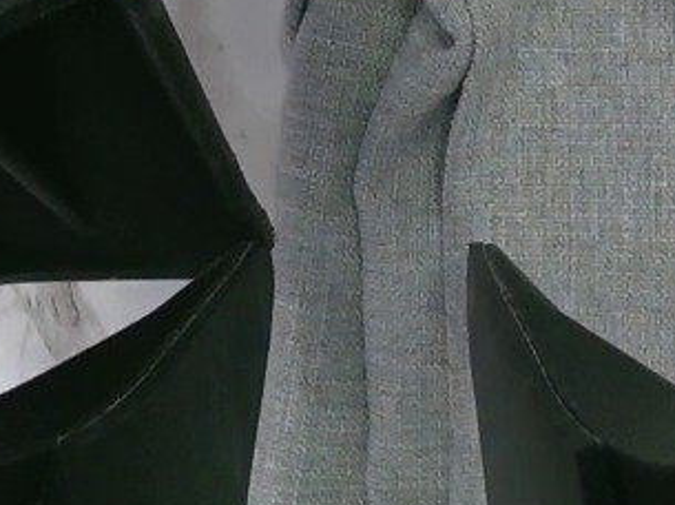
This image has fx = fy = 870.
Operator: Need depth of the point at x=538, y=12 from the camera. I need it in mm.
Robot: Around 160 mm.
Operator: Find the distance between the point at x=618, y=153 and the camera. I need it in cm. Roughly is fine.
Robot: It's 16 cm away.
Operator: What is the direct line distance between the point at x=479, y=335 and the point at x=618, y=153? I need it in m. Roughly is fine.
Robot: Somewhere around 0.06 m.
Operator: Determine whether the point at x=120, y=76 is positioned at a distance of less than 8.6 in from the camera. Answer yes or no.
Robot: Yes
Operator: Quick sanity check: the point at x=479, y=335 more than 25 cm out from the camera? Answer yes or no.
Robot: No
